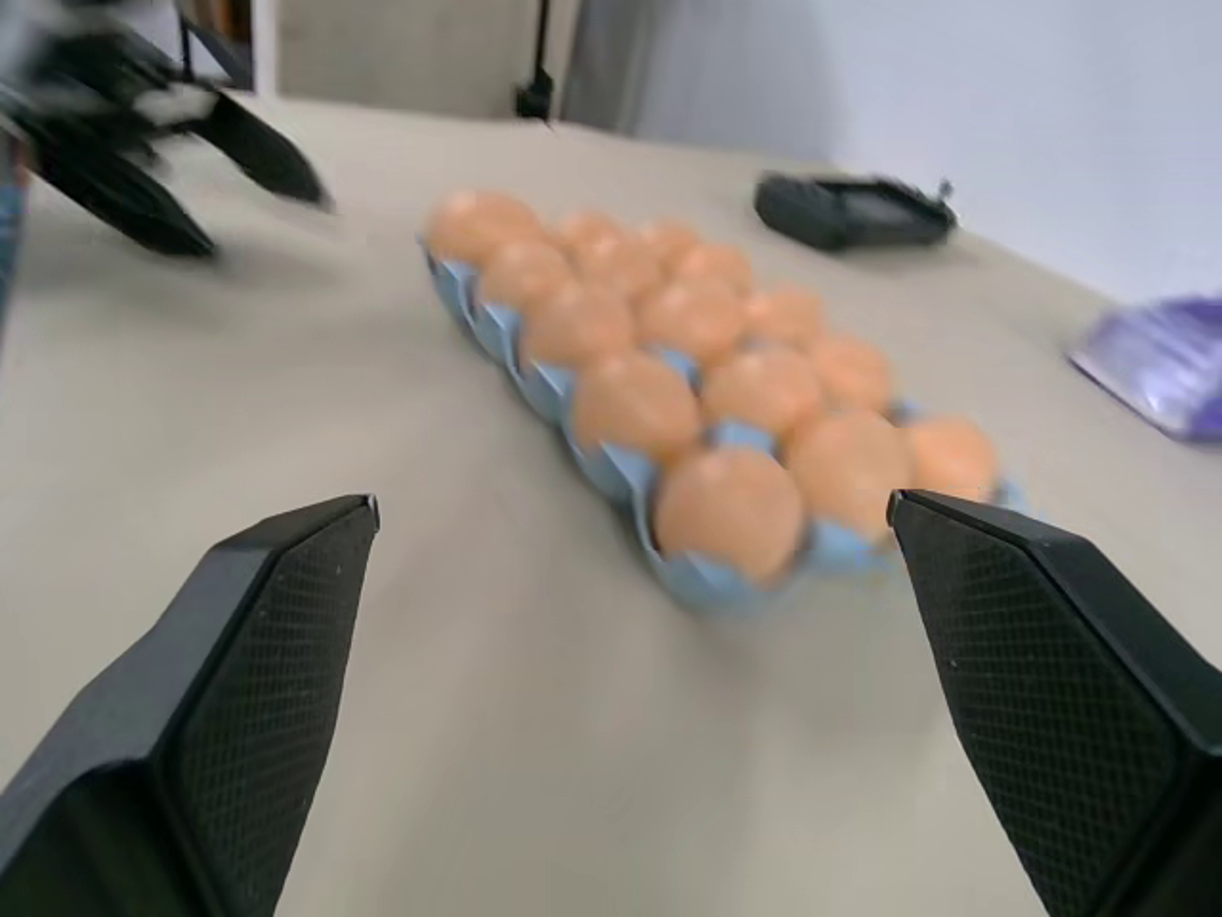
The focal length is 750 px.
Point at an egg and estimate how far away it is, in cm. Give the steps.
Position in the image: (728, 507)
Edges: (662, 486), (802, 531)
Size in the image = √((802 − 662)² + (531 − 486)²) = 147 px
True size ≈ 4.1 cm
Distance = focal length × true size / size in the image = 750 × 4.1 / 147 = 20.9 cm
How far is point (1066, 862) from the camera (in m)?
0.066
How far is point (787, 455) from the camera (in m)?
0.239
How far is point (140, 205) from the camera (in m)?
0.301
